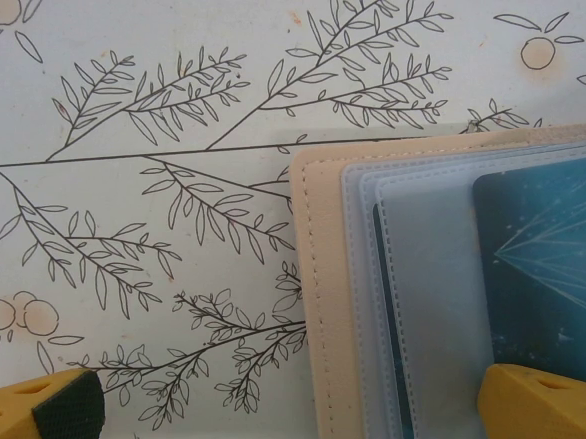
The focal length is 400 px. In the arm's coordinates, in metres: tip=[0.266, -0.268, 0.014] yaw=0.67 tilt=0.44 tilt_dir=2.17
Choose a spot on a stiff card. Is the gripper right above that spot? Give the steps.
Stiff card: at (546, 251)
Where the gripper would land: (289, 376)
Gap right in the image ≈ 0.063 m
Gap up in the image ≈ 0.031 m
Image right, in the arm's axes = (cos(yaw), sin(yaw)) = (cos(0.67), sin(0.67)) = (0.784, 0.621)
Image up, in the arm's axes = (-sin(yaw), cos(yaw)) = (-0.621, 0.784)
Move = gap right × image right + gap up × image up = 0.063 × (0.784, 0.621) + 0.031 × (-0.621, 0.784) = (0.030, 0.063) m
Goal = tip + move = (0.266, -0.268) + (0.030, 0.063) = (0.296, -0.205) m
Distance to move = √(0.030² + 0.063²) = 0.070 m
Lined up (within 0.02 m)? 0.070 ≥ 0.02, so no
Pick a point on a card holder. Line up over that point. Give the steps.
Card holder: at (321, 301)
Where the gripper would land: (289, 376)
Gap right in the image ≈ 0.008 m
Gap up in the image ≈ 0.020 m
Image right, in the arm's axes = (cos(yaw), sin(yaw)) = (cos(0.67), sin(0.67)) = (0.784, 0.621)
Image up, in the arm's axes = (-sin(yaw), cos(yaw)) = (-0.621, 0.784)
Move = gap right × image right + gap up × image up = 0.008 × (0.784, 0.621) + 0.020 × (-0.621, 0.784) = (-0.006, 0.021) m
Goal = tip + move = (0.266, -0.268) + (-0.006, 0.021) = (0.260, -0.247) m
Distance to move = √((-0.006)² + 0.021²) = 0.022 m
Lined up before moving (within 0.02 m)? 0.022 ≥ 0.02, so no
